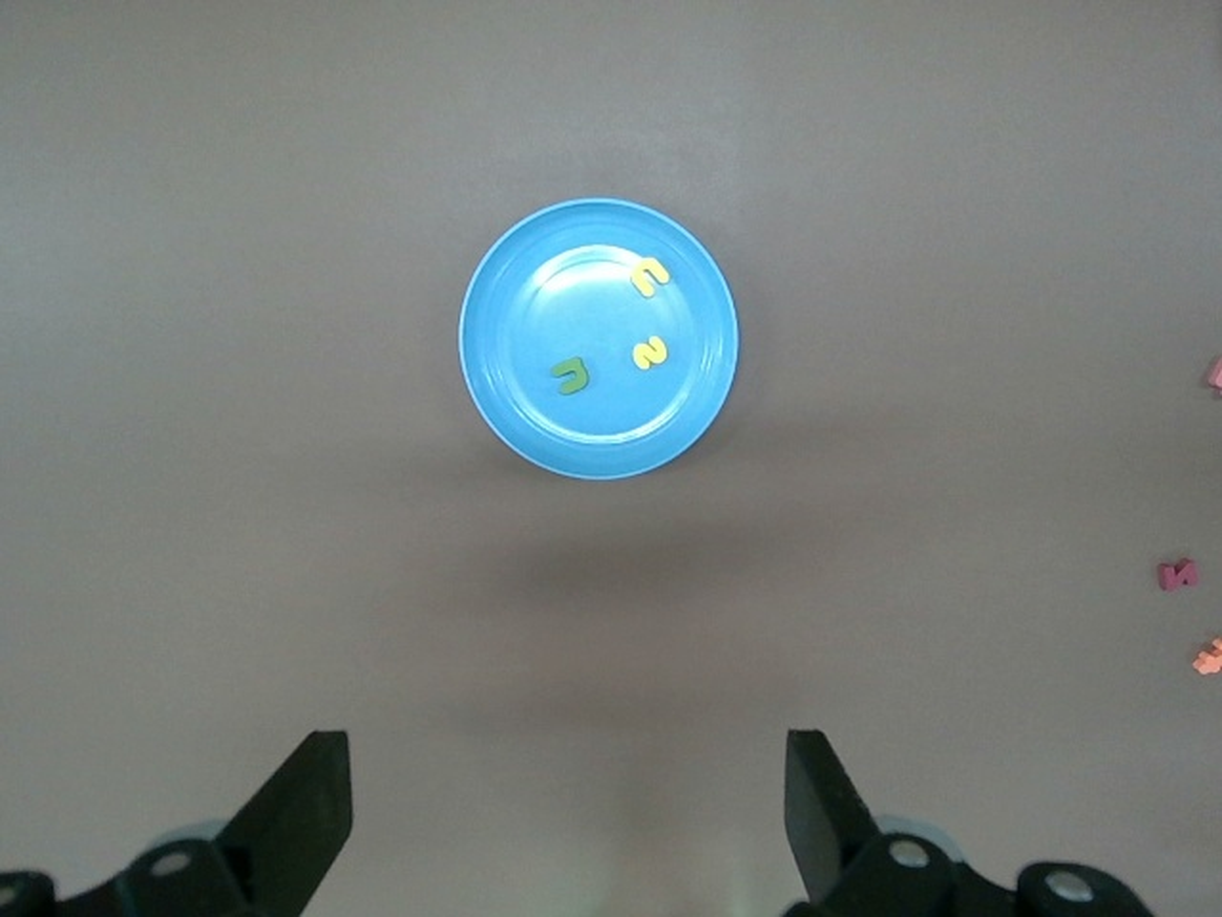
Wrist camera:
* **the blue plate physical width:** 0.195 m.
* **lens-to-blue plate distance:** 0.540 m.
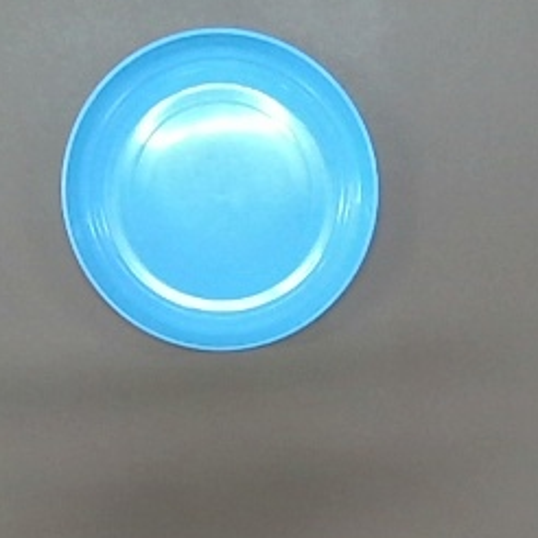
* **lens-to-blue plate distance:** 0.544 m.
